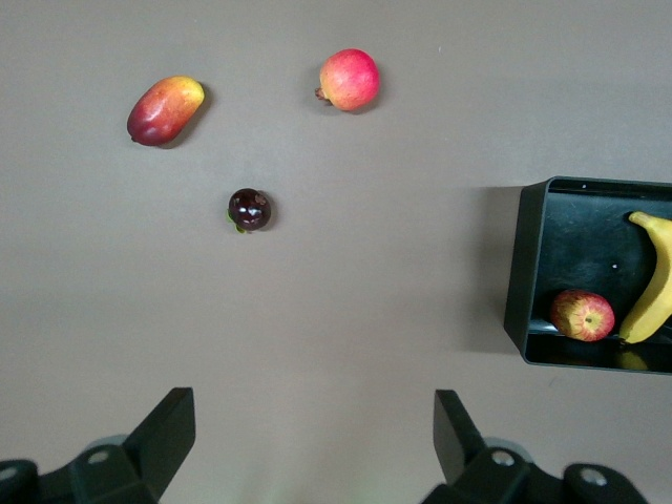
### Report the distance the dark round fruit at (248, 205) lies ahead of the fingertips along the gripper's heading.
41 cm

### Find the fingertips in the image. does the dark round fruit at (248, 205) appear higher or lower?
higher

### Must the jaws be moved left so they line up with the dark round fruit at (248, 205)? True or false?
true

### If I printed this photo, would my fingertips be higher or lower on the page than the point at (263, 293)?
lower

